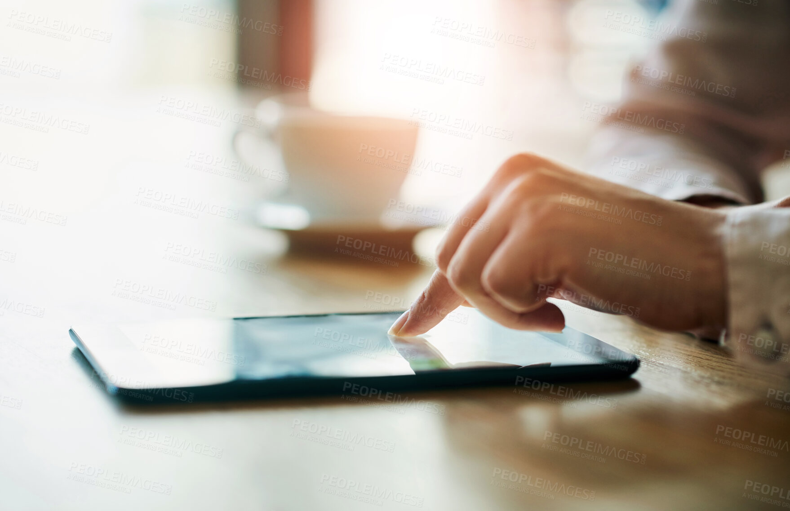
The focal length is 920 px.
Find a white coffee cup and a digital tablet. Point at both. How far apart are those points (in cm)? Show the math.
White coffee cup: at (337, 158), depth ≈ 57.8 cm
Digital tablet: at (329, 354), depth ≈ 33.0 cm
Gap in the image plane ≈ 9.7 cm
Depth gap = 57.8 - 33.0 = 24.8 cm
Distance = √(gap in the image plane² + depth gap²) = √(9.7² + 24.8²) = 26.6 cm
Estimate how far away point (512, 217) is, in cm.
34.4
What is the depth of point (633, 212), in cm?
34.2
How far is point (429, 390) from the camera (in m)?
0.317
